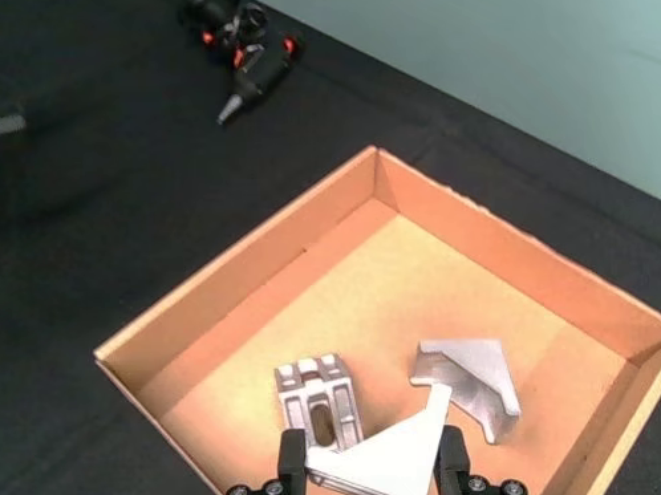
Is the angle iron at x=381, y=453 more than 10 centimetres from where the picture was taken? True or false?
True

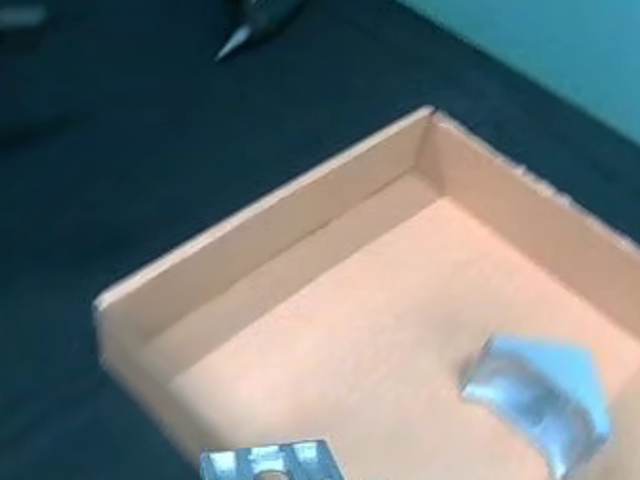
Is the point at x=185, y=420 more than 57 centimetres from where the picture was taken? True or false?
False

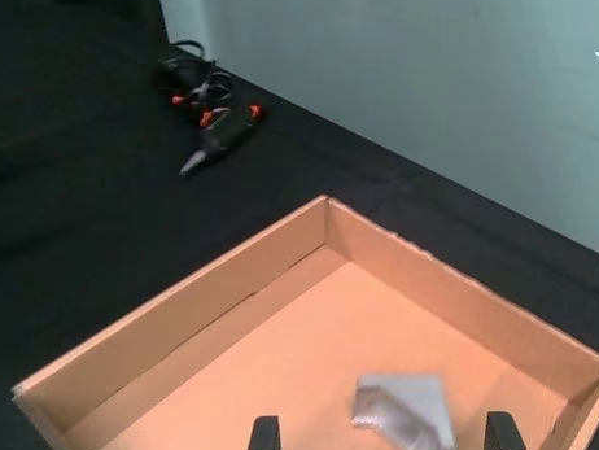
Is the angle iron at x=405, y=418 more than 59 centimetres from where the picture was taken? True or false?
False

